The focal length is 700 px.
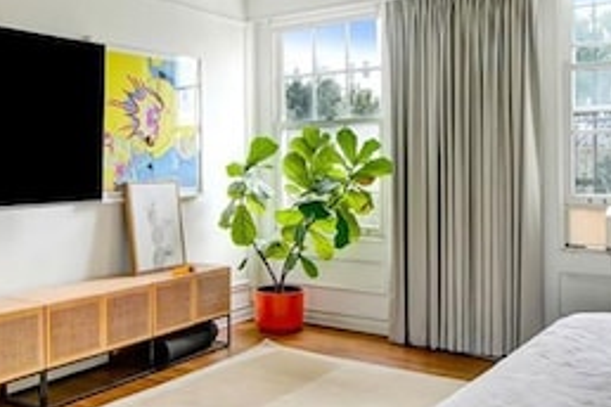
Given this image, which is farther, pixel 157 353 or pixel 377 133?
pixel 377 133

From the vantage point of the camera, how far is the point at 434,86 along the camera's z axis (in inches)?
196

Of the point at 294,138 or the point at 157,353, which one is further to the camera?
the point at 294,138

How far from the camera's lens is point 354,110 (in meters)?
5.55

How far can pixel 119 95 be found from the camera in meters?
4.59

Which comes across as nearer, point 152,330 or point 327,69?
point 152,330

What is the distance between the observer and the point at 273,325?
540 cm

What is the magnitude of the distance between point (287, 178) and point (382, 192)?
773 mm

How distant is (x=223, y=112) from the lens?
5575 mm

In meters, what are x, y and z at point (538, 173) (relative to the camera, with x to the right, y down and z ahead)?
(1.50, -0.20, 4.64)

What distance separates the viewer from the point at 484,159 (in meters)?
4.75

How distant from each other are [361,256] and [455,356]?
1.09 meters

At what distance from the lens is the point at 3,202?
3647 mm

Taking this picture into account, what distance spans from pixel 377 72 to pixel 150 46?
1754 millimetres

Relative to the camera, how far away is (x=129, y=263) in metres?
4.69

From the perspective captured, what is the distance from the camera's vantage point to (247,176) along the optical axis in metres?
5.53

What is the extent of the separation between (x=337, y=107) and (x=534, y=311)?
2.16m

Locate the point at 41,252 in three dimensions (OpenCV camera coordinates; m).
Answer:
(-1.61, 0.29, 4.13)

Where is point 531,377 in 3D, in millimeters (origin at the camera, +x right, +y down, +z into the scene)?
(732, 568, 2336)

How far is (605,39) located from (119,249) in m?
3.44

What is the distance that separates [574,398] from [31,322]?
2.63 metres
